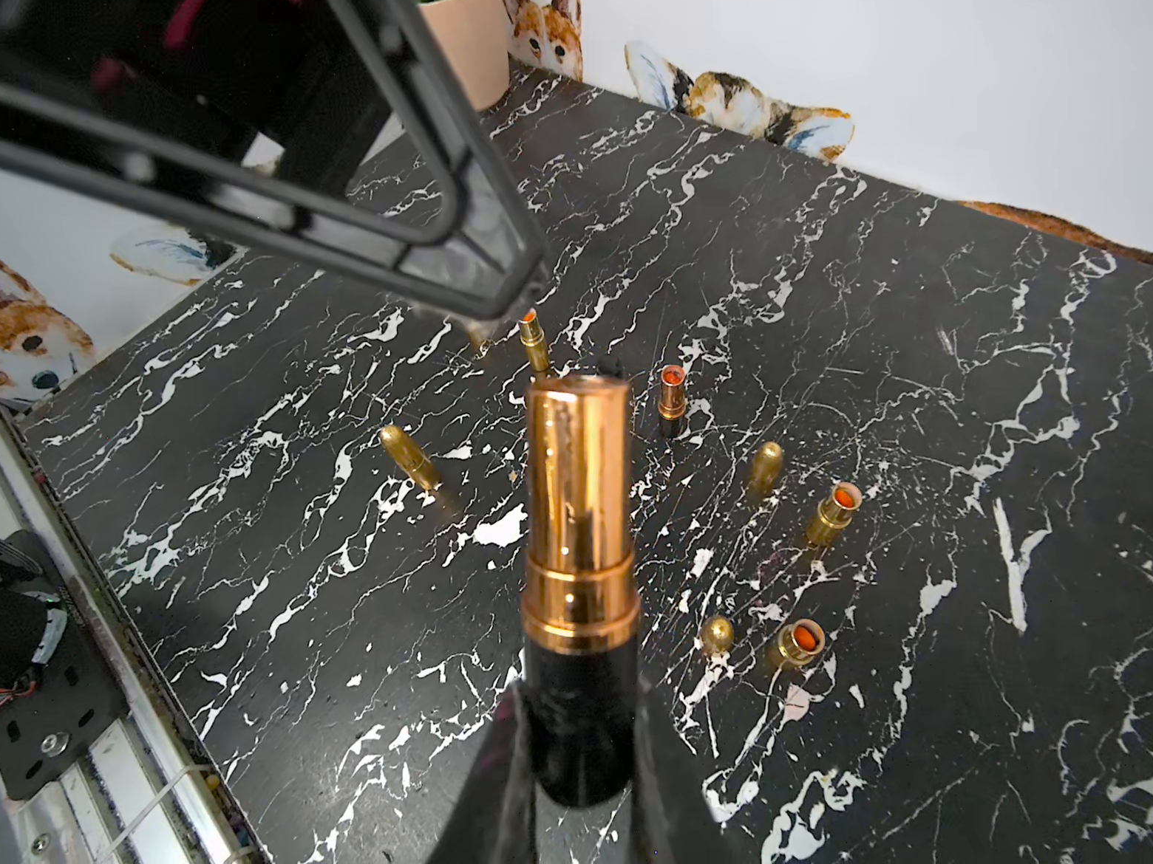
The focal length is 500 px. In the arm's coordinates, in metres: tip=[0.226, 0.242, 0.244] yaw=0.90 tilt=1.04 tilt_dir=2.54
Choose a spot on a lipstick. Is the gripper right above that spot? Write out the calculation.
Lipstick: pixel (582, 516)
Spot straight below the gripper: (592, 709)
Gap right in the image ≈ 0.004 m
Gap up in the image ≈ 0.019 m
Image right, in the arm's axes = (cos(yaw), sin(yaw)) = (cos(0.90), sin(0.90)) = (0.622, 0.783)
Image up, in the arm's axes = (-sin(yaw), cos(yaw)) = (-0.783, 0.622)
Move = gap right × image right + gap up × image up = 0.004 × (0.622, 0.783) + 0.019 × (-0.783, 0.622) = (-0.012, 0.015) m
New position = tip + move = (0.226, 0.242) + (-0.012, 0.015) = (0.214, 0.257) m
Length of the move = √((-0.012)² + 0.015²) = 0.019 m
Lined up (within 0.02 m)? 0.019 < 0.02, so yes
